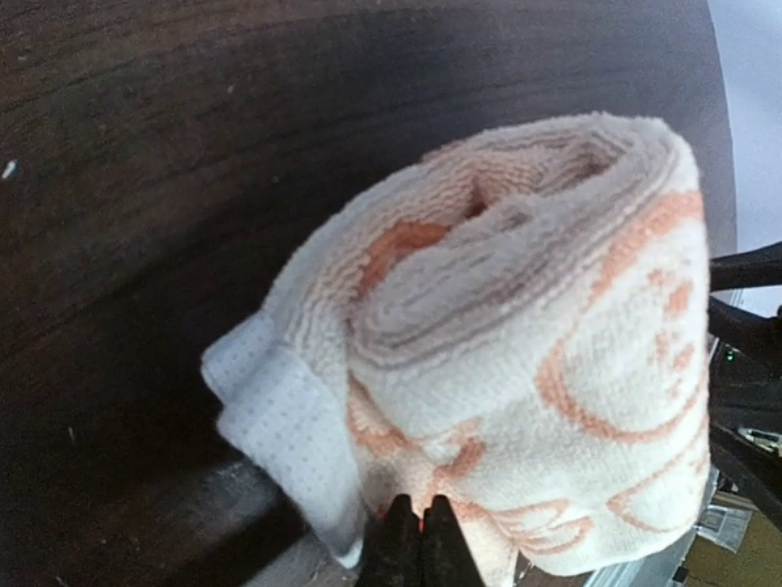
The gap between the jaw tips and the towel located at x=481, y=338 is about 0.06 m.
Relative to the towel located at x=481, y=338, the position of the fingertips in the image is lower.
